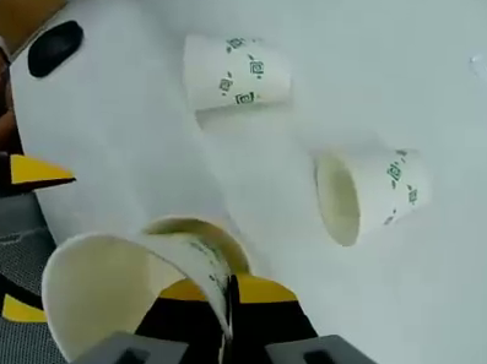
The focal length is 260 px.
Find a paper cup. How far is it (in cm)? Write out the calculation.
Position in the image: (228, 72)
Edge pixels: (184, 72), (290, 72)
Size in the image = 290 - 184 = 106 px
Physical size ≈ 8.2 cm
Distance from the camera = focal length * physical size / size in the image = 260 * 8.2 / 106 = 20.1 cm
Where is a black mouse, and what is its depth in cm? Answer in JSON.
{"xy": [59, 42], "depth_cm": 27.3}
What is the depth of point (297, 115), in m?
0.237
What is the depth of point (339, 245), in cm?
20.7
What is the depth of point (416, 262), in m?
0.190
